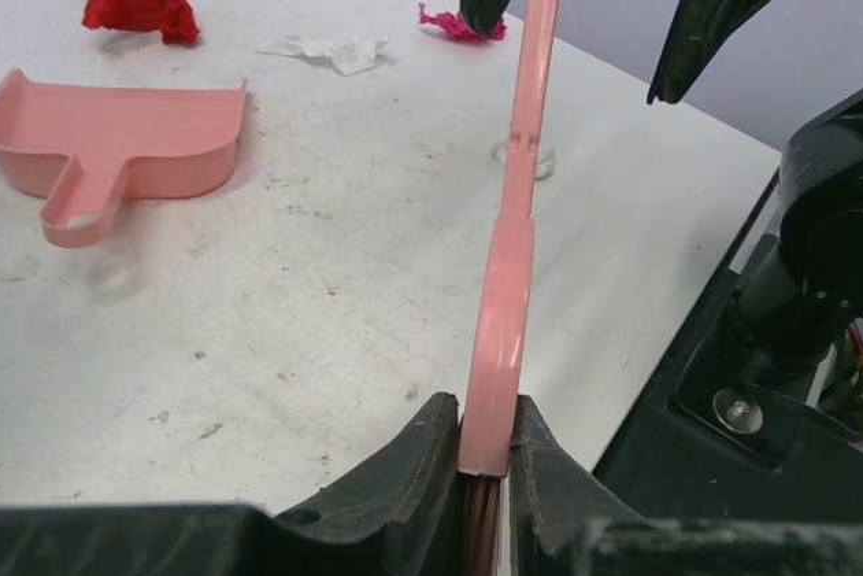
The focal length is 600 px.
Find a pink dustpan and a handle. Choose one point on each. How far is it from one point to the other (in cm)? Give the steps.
Pink dustpan: pixel (103, 163), depth ≈ 32.5 cm
Handle: pixel (86, 195), depth ≈ 30.6 cm
Offset across the image ≈ 2.2 cm
Depth offset = 32.5 - 30.6 = 1.9 cm
Total distance = √(offset across the image² + depth offset²) = √(2.2² + 1.9²) = 2.9 cm
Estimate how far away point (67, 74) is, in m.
0.41
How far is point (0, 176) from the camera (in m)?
0.34
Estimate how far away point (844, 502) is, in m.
0.32
